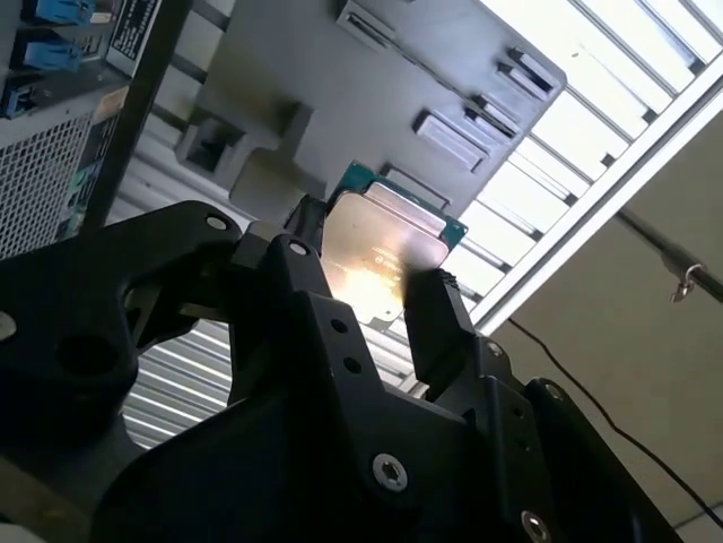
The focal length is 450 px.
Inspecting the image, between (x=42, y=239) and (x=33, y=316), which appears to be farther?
(x=42, y=239)

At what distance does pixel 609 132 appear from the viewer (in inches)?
13.48

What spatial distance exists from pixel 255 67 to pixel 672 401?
1523 millimetres

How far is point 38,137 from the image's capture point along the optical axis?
222mm

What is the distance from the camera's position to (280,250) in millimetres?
103

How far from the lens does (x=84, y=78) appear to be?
25.1 cm

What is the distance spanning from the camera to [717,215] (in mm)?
1198

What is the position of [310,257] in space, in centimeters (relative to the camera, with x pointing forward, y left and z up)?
(10.6, 1.2, 0.3)

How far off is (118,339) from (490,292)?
1.268ft

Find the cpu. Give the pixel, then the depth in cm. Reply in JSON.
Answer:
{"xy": [385, 243], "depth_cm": 14.3}

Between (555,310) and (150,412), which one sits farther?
(555,310)

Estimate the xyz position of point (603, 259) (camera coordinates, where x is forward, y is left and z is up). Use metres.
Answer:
(1.006, -0.551, 0.025)

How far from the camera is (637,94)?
0.328 m

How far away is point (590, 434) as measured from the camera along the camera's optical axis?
0.325 ft

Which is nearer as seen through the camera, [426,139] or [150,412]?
[426,139]

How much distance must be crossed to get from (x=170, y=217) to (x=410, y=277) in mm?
80

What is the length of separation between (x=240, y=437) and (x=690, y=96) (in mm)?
400

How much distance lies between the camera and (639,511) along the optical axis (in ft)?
0.268
